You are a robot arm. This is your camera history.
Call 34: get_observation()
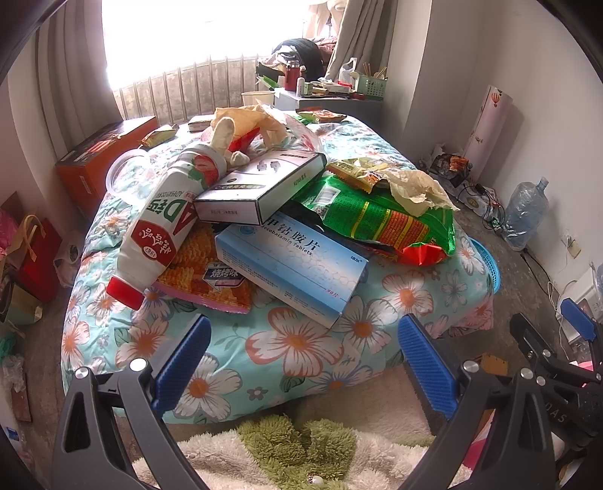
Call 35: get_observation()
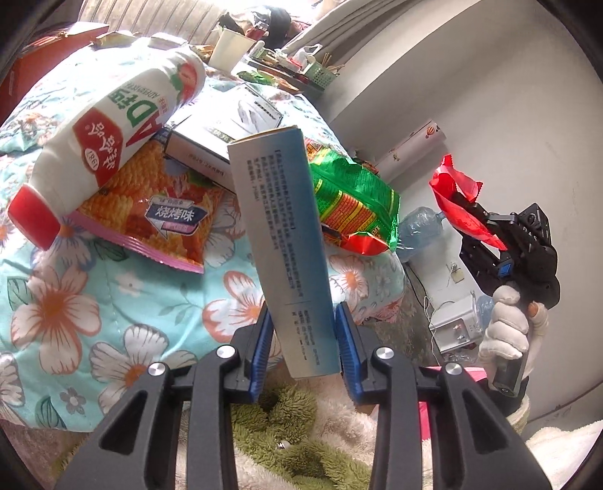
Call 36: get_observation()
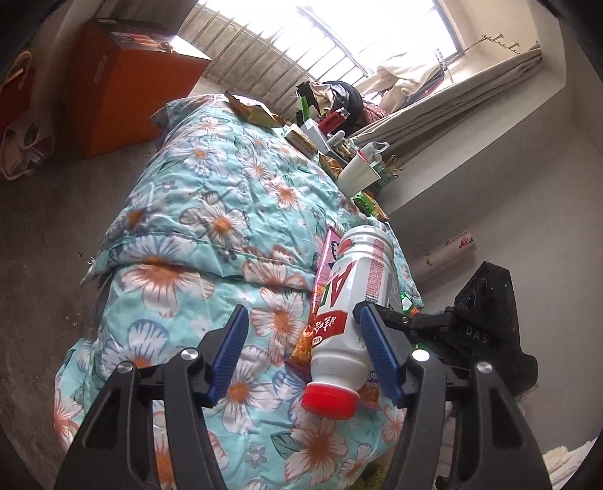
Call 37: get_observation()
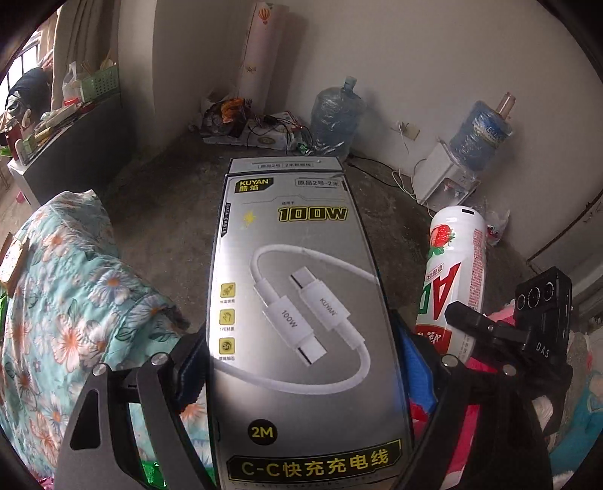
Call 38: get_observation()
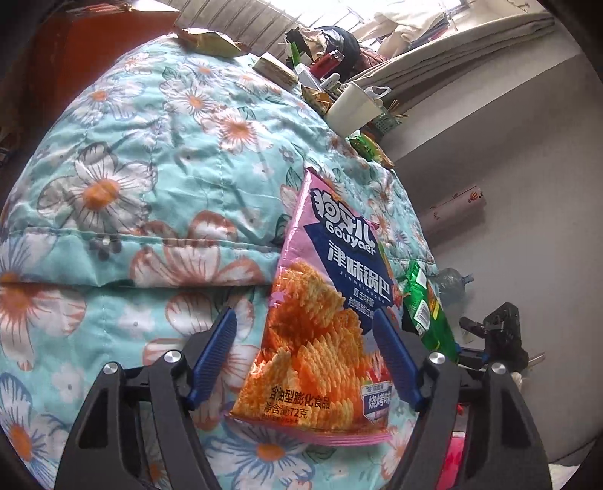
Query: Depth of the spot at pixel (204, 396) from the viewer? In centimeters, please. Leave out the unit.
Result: 6.8
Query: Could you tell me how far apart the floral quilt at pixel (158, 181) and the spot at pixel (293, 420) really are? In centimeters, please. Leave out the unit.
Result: 15.3
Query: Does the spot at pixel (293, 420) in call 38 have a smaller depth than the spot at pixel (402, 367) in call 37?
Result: nope
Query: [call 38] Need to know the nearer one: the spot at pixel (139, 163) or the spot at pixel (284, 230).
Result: spot at pixel (139, 163)
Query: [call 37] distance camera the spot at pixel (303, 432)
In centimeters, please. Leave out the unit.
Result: 6.3
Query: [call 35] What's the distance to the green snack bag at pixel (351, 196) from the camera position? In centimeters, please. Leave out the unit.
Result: 28.5
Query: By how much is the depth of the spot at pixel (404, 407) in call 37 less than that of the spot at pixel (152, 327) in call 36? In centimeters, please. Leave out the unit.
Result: 4.7
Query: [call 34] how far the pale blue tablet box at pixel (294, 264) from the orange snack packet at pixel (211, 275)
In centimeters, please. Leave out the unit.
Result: 8.8
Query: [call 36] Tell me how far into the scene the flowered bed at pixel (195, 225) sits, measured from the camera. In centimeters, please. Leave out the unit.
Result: 17.4
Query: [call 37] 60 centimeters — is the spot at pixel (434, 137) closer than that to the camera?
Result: nope
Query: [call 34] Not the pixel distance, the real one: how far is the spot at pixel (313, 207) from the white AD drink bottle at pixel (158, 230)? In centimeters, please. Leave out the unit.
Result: 17.0
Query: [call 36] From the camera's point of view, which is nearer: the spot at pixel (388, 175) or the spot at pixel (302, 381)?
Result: spot at pixel (302, 381)
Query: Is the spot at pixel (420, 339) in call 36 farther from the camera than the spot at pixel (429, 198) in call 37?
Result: nope
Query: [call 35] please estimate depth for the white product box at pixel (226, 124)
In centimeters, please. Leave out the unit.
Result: 19.1
